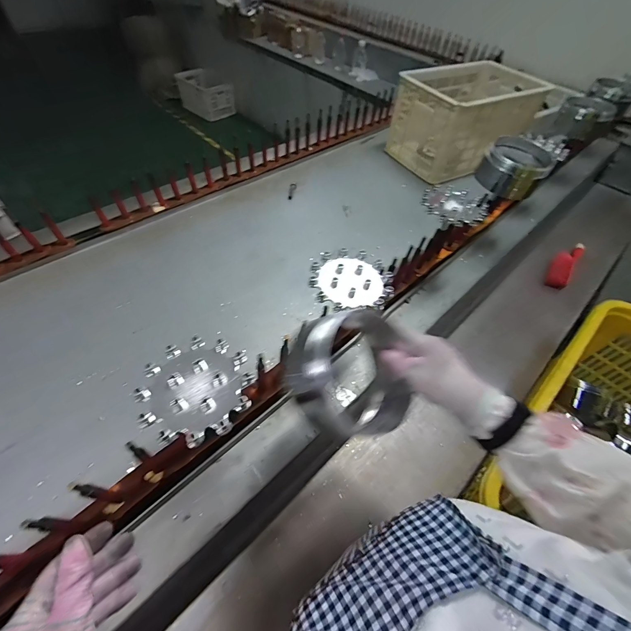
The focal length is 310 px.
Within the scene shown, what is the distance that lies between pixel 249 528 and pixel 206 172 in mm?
943

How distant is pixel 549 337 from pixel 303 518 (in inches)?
36.62

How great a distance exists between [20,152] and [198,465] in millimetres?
2638

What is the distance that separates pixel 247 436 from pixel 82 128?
8.360 feet

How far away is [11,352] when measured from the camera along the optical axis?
0.61 m

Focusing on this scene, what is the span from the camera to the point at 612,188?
127.2cm

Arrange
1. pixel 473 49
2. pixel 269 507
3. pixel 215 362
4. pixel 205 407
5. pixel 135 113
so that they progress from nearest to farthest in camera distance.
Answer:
pixel 205 407, pixel 215 362, pixel 269 507, pixel 473 49, pixel 135 113

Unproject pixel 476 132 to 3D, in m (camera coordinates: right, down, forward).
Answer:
(0.519, -0.589, 1.009)

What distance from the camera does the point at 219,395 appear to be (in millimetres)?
422

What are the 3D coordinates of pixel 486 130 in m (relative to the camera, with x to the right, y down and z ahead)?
(0.547, -0.592, 1.000)

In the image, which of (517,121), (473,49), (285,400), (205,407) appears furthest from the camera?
(473,49)

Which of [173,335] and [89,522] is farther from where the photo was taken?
[173,335]

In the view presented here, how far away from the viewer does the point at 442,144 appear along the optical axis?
1022 mm

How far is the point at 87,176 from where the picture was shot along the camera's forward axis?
2.19 metres

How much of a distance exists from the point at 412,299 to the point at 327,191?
47.5cm

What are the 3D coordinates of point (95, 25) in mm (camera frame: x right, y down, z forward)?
(-1362, -1789, 1910)

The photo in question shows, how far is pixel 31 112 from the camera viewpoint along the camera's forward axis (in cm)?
194.2

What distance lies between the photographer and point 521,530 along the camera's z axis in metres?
0.24

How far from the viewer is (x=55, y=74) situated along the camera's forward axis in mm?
1895

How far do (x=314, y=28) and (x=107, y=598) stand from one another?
117.91 inches

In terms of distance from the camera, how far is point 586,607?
0.586ft

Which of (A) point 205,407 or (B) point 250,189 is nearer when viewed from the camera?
(A) point 205,407

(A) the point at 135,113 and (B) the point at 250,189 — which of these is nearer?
(B) the point at 250,189
